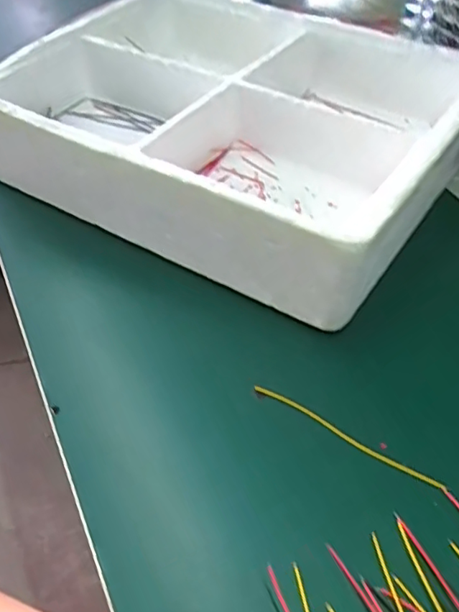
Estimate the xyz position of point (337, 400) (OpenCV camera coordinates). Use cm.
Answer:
(8.3, 7.4, 43.9)

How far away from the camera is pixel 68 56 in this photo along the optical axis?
0.573 metres

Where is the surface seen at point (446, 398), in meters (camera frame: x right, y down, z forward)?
(0.164, 0.071, 0.434)

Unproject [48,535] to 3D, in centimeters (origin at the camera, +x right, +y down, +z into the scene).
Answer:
(-34.8, 44.0, 102.5)

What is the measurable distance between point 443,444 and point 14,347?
1.143 m

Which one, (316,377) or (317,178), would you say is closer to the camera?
(316,377)

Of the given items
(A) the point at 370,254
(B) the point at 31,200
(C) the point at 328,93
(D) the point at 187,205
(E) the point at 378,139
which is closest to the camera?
(A) the point at 370,254

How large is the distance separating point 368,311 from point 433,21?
1.339 ft

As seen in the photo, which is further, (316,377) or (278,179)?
(278,179)

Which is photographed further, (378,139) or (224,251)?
(378,139)

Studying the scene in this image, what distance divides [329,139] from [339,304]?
160mm

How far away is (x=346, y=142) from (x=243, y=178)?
0.087 metres

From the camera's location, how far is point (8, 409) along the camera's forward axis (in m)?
1.474

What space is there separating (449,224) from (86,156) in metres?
0.308

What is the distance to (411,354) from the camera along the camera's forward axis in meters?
0.436

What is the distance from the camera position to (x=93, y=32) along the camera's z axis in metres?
0.590

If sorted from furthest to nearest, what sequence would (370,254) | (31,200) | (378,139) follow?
(31,200)
(378,139)
(370,254)

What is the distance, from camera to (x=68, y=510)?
103.0 centimetres

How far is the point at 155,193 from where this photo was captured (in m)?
0.417

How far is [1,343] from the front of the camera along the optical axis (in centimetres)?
134.6

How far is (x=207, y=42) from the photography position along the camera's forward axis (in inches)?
30.75

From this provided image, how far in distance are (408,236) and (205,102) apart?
19.7 centimetres

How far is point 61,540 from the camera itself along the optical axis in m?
1.012
